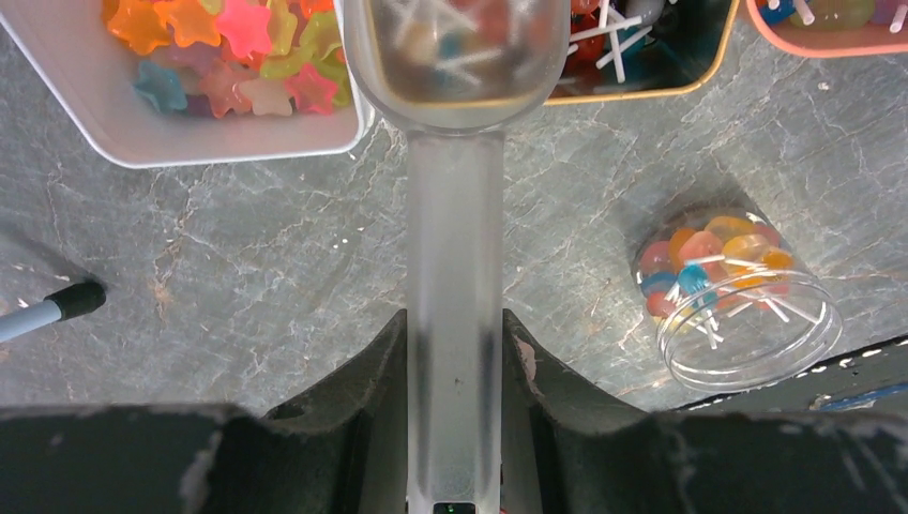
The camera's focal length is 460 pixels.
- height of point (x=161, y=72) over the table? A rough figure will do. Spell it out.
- twenty-four millimetres
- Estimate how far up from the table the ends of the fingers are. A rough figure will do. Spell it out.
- one hundred six millimetres
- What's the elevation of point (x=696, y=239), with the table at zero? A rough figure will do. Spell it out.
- nineteen millimetres
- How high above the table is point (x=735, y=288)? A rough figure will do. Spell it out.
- forty-four millimetres
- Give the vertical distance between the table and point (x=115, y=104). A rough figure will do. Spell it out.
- forty-five millimetres
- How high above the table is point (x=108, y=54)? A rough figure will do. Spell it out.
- thirty-two millimetres
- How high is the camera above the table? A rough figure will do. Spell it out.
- two hundred five millimetres
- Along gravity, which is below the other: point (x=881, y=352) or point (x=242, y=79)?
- point (x=881, y=352)
